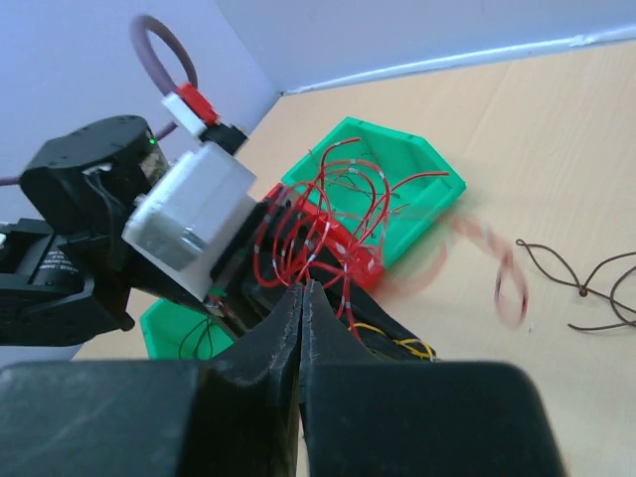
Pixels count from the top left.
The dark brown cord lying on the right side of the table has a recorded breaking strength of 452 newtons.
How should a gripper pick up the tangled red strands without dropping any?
Grasp the bundle near its middle, where the strands cluster, and lift slowly so loose ends don't snag or slip out.

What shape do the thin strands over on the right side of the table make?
Loops tied in a knot

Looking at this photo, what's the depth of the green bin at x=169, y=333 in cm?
47.0 cm

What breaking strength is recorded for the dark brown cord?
452 newtons

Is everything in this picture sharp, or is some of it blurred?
Some of it is blurred, including a faint, smeared reddish strand right of centre, while much of the scene is fairly clear.

